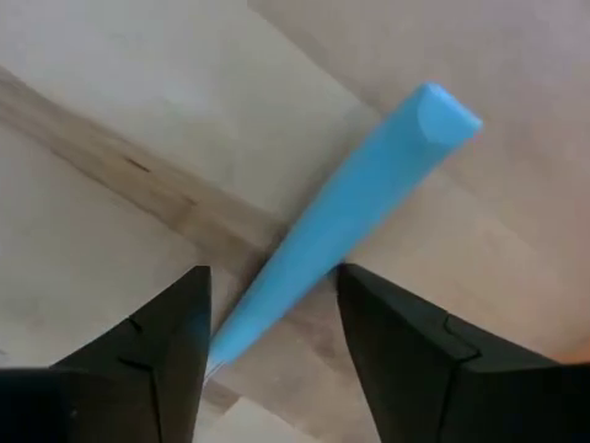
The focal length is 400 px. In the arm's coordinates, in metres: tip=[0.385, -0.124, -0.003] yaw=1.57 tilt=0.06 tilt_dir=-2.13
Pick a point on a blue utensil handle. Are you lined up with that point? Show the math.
Blue utensil handle: at (347, 211)
Where the gripper would land: (283, 286)
Gap right in the image ≈ 0.013 m
Gap up in the image ≈ 0.025 m
Image right, in the arm's axes = (cos(yaw), sin(yaw)) = (cos(1.57), sin(1.57)) = (0.001, 1.000)
Image up, in the arm's axes = (-sin(yaw), cos(yaw)) = (-1.000, 0.001)
Move = gap right * image right + gap up * image up = 0.013 * (0.001, 1.000) + 0.025 * (-1.000, 0.001) = (-0.025, 0.013) m
New position = tip + move = (0.385, -0.124) + (-0.025, 0.013) = (0.360, -0.111) m
Distance to move = sqrt((-0.025)^2 + 0.013^2) = 0.028 m
Lined up (within 0.02 m)? 0.028 >= 0.02, so no
